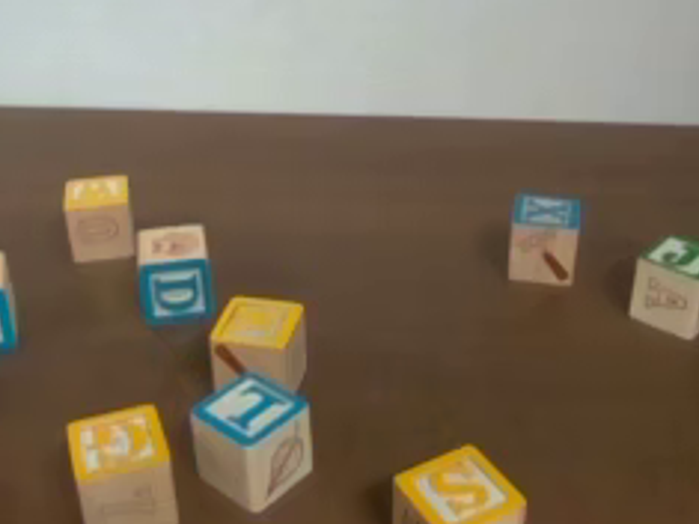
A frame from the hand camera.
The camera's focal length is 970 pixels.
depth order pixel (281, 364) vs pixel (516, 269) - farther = pixel (516, 269)
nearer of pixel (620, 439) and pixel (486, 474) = pixel (486, 474)
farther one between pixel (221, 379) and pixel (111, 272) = pixel (111, 272)
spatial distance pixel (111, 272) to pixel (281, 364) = 13.7 centimeters
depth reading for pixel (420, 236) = 50.7 centimeters
